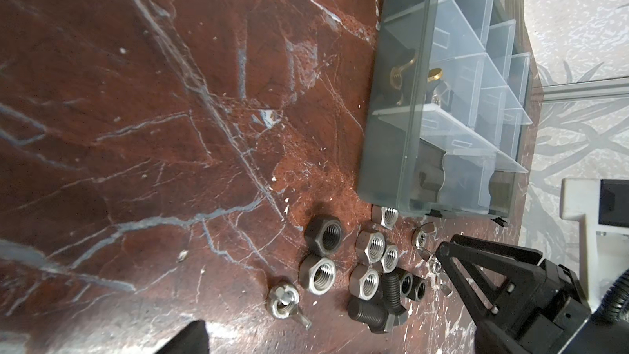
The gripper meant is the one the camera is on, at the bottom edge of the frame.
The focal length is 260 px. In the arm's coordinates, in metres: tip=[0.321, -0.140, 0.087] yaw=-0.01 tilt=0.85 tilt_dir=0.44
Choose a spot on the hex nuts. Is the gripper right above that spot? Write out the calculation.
Hex nuts: at (370, 245)
Where the gripper would land: (240, 271)
Offset right in the picture ~ 0.109 m
Offset up in the picture ~ -0.013 m (as if seen from straight overhead; perspective puts the point's pixel above the landing spot)
Picture right, in the arm's axes = (cos(yaw), sin(yaw)) = (cos(-0.01), sin(-0.01)) = (1.000, -0.010)
Picture up, in the arm's axes = (-sin(yaw), cos(yaw)) = (0.010, 1.000)
Move = offset right * picture right + offset up * picture up = 0.109 * (1.000, -0.010) + (-0.013) * (0.010, 1.000) = (0.109, -0.014) m
New position = tip + move = (0.321, -0.140) + (0.109, -0.014) = (0.430, -0.154) m
Distance to move = sqrt(0.109**2 + (-0.014)**2) = 0.110 m
Lined up (within 0.02 m)? 0.110 >= 0.02, so no
